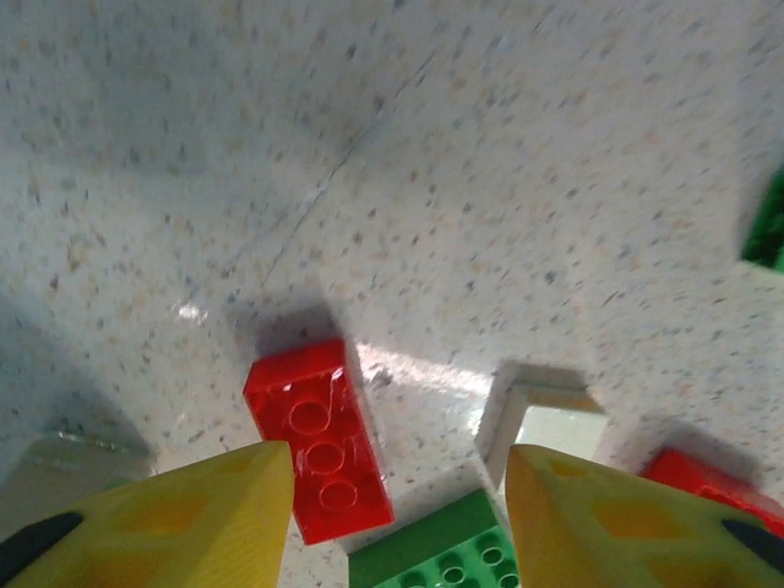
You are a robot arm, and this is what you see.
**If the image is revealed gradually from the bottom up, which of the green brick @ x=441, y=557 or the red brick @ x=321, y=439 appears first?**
the green brick

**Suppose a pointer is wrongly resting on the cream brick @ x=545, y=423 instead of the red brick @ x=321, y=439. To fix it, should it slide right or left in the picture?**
left

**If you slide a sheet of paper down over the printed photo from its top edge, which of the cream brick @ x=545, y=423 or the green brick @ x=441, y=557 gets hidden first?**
the cream brick

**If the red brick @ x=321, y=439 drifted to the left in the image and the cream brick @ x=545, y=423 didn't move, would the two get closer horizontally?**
no

